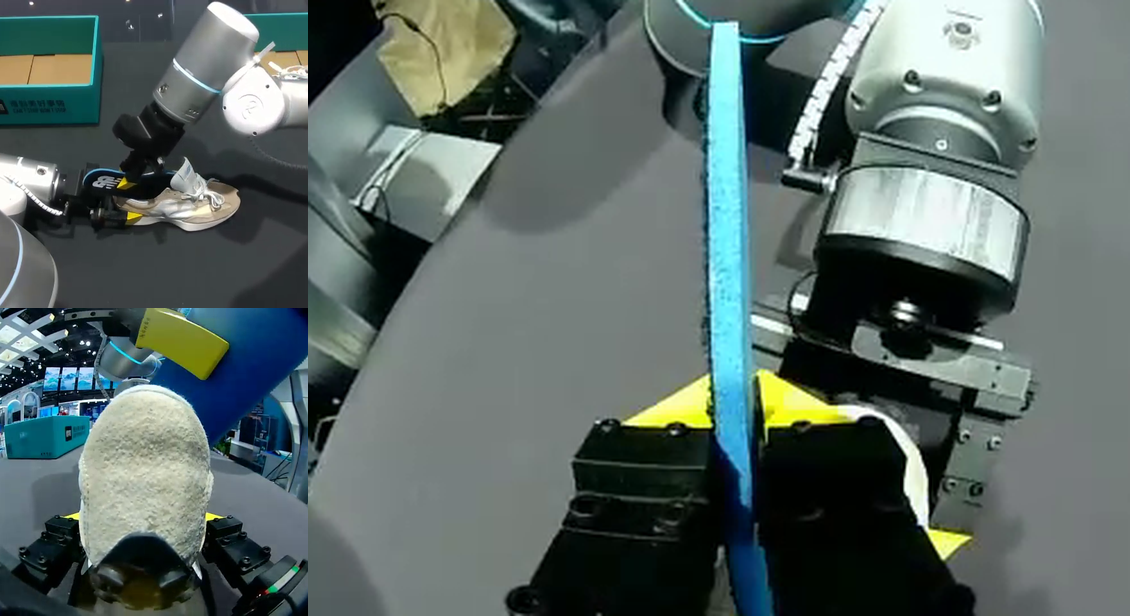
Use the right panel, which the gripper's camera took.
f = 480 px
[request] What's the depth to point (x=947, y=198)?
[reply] About 4.5 inches from the camera.
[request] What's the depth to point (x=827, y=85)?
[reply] About 8.0 inches from the camera.
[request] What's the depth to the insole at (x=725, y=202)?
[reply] About 3.8 inches from the camera.
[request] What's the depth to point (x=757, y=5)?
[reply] About 8.1 inches from the camera.
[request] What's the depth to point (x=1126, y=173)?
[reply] About 10.3 inches from the camera.
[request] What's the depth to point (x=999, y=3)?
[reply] About 6.1 inches from the camera.
